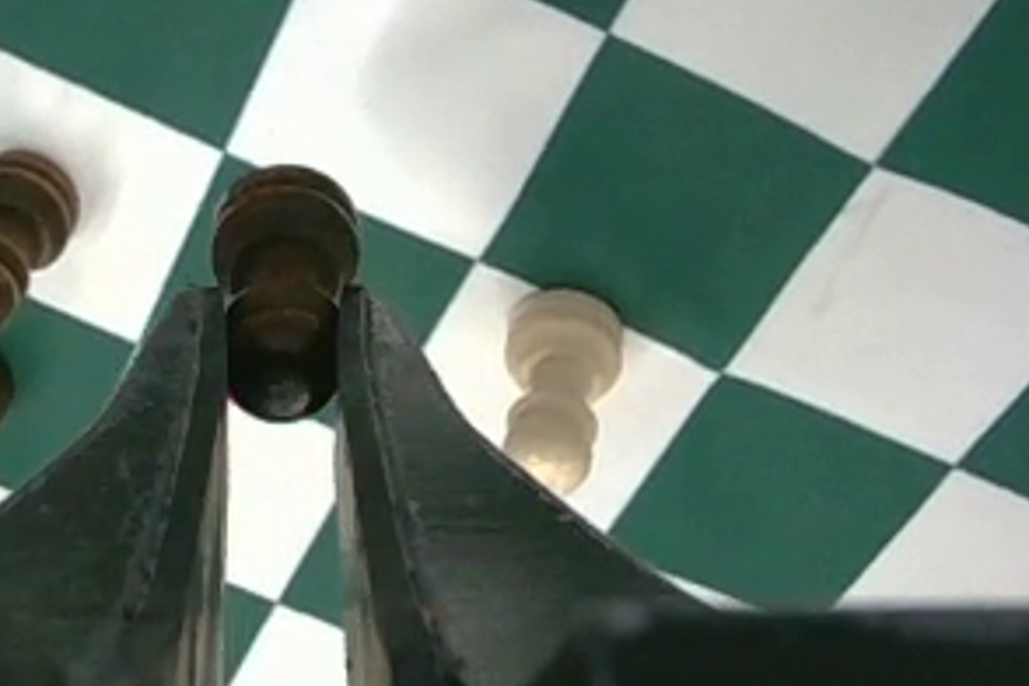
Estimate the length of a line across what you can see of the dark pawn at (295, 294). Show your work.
True size ≈ 1.1 cm
Edges: (225, 294), (341, 294)
Apparent size = 341 − 225 = 116 px
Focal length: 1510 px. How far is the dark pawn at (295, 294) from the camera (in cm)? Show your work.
Distance from the camera = focal length × true size / apparent size = 1510 × 1.1 / 116 = 14.3 cm
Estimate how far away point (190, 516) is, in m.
0.09
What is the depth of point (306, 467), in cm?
22.8
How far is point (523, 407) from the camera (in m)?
0.19
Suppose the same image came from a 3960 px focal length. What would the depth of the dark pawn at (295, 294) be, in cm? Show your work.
Distance from the camera = focal length × true size / apparent size = 3960 × 1.1 / 116 = 37.6 cm
